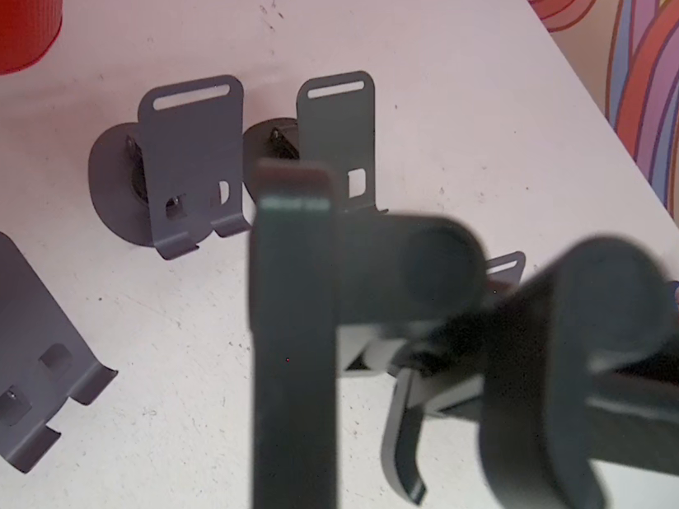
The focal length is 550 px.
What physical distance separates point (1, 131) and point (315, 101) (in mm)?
184

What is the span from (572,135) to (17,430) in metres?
0.538

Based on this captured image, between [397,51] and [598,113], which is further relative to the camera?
[598,113]

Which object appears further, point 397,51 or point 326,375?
point 397,51

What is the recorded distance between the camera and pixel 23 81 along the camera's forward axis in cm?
33.1

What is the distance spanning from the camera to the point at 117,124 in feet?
1.147

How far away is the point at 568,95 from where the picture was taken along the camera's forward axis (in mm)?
606

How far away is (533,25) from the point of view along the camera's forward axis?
626 mm

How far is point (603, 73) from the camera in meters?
0.673

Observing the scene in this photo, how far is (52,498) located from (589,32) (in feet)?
2.199

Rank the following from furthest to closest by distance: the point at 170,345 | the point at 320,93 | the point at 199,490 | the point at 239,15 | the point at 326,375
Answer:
the point at 239,15 > the point at 320,93 > the point at 170,345 > the point at 199,490 > the point at 326,375

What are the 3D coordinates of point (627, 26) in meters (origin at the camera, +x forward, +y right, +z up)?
(0.645, 0.284, 0.209)

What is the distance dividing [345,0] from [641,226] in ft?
1.116

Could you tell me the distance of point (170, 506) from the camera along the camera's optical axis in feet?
0.889

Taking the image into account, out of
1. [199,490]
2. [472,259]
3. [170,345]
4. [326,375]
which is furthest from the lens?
[170,345]

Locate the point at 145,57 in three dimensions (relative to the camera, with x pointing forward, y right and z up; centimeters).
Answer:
(38.2, -13.4, 12.3)

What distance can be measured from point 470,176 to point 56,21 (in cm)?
32.6

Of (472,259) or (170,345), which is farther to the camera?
(170,345)

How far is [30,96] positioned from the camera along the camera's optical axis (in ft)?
1.080

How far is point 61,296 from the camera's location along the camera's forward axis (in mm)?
289

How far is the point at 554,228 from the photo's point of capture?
1.695 feet

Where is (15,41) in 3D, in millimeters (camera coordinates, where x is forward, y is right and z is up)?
(316, -189, 114)
